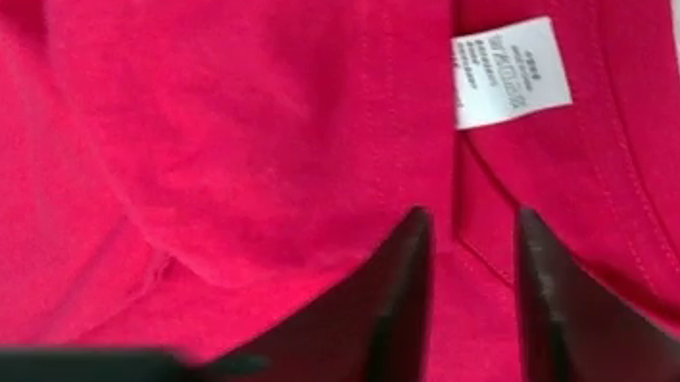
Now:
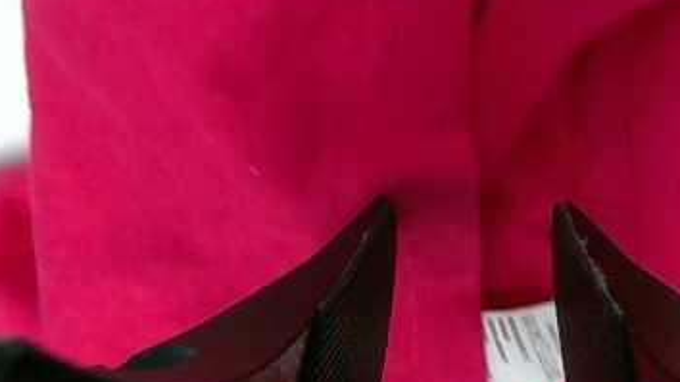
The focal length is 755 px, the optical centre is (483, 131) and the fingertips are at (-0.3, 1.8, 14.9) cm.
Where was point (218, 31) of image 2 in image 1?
out of view
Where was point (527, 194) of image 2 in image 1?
out of view
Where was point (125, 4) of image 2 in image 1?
out of view
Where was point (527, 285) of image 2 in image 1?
[498, 5]
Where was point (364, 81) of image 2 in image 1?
out of view
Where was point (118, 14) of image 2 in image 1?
out of view
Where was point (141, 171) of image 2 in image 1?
out of view
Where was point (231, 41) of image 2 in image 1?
out of view
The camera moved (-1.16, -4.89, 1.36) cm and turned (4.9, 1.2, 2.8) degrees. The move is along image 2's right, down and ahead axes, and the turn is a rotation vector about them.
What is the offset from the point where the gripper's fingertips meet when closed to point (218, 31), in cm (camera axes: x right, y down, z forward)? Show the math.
In image 1: out of view, so can't triangulate
Depth by eye: about 14.6 cm
Right of the camera = (x - centre x) * depth / focal length = (218 - 483) * 14.6 / 755 = -5.1 cm
Down from the camera = (y - centre y) * depth / focal length = (31 - 131) * 14.6 / 755 = -1.9 cm
Offset = (right, down, depth) - fingertips = (-5.1, -1.9, 14.6) - (-0.3, 1.8, 14.9) = (-4.8, -3.7, -0.3) cm
If I closed now, would that point be between the fingertips? no
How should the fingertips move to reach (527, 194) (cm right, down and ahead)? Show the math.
In image 1: out of view, so can't triangulate
Depth by eye: about 16.1 cm
Right of the camera = (x - centre x) * depth / focal length = (527 - 483) * 16.1 / 755 = 0.9 cm
Down from the camera = (y - centre y) * depth / focal length = (194 - 131) * 16.1 / 755 = 1.3 cm
Offset = (right, down, depth) - fingertips = (0.9, 1.3, 16.1) - (-0.3, 1.8, 14.9) = (1.2, -0.5, 1.2) cm
If I closed now, would that point be between the fingertips? maybe
